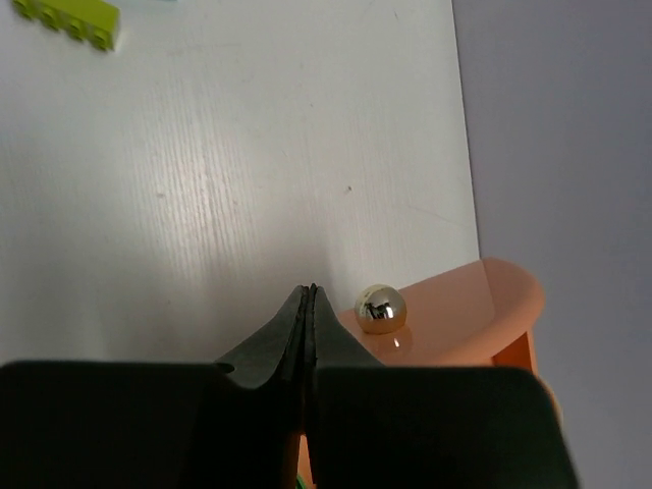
> How far back from the lens is the surface at (507, 251)?
1) 194 centimeters
2) 94 centimeters
3) 22 centimeters
4) 45 centimeters
4
> Given the surface at (28, 106) and the surface at (577, 188), return the one farther from the camera.
1) the surface at (28, 106)
2) the surface at (577, 188)
2
> How much farther into the scene does the surface at (430, 212) lie than the surface at (134, 268)?
1) 8 centimeters
2) 21 centimeters
3) 13 centimeters
3
> Which sits in front relative to the camera, the surface at (94, 274) or the surface at (164, 445)?
1) the surface at (94, 274)
2) the surface at (164, 445)
2
